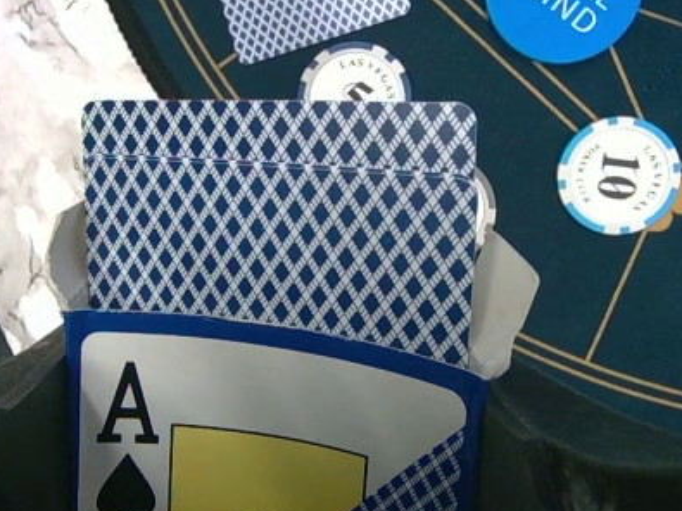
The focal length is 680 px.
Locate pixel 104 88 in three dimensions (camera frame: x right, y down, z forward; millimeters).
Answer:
(-90, -63, 248)

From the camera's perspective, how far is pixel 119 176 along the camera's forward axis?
4.10 inches

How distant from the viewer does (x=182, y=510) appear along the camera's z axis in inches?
4.19

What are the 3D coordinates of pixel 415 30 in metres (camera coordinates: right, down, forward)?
(0.025, -0.078, 0.232)

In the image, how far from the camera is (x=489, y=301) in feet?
0.323

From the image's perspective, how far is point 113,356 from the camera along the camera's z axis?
10.2cm

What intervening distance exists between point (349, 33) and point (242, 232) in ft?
0.502

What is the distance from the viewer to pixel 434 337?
0.322ft

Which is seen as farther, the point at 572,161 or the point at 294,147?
the point at 572,161

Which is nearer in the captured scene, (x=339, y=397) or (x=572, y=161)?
(x=339, y=397)

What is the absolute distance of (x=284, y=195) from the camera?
0.099 metres

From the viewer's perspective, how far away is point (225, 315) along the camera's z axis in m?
0.103

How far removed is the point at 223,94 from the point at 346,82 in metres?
0.045

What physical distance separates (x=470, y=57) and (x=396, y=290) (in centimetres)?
15.7

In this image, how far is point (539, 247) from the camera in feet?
0.792

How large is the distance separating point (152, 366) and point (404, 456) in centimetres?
4.0

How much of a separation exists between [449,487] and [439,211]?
0.040 meters

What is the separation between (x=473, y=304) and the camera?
9.8 centimetres

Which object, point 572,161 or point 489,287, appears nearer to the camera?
point 489,287

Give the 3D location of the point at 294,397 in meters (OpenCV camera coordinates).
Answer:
(-0.007, 0.021, 0.101)

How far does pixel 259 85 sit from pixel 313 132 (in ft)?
0.493
